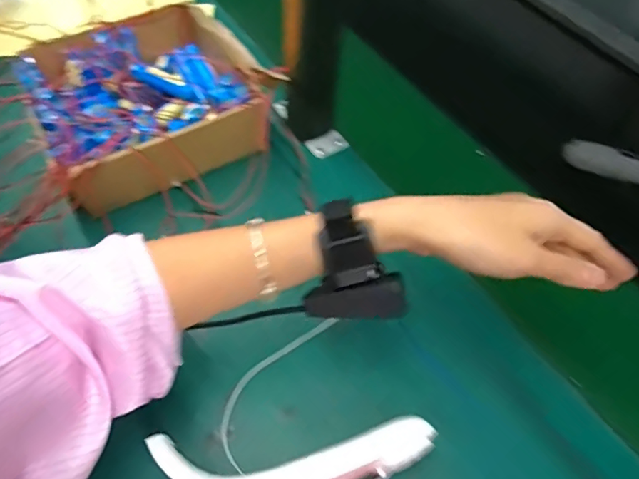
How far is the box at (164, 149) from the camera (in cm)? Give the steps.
Edge pixels: (68, 165), (271, 103)
Real size ≈ 22.6 cm
Size in pixels = √((271 − 68)² + (165 − 103)²) = 212 px
Focal length ≈ 500 px
Depth = focal length × real size ÷ size in pixels = 500 × 22.6 ÷ 212 = 53.3 cm
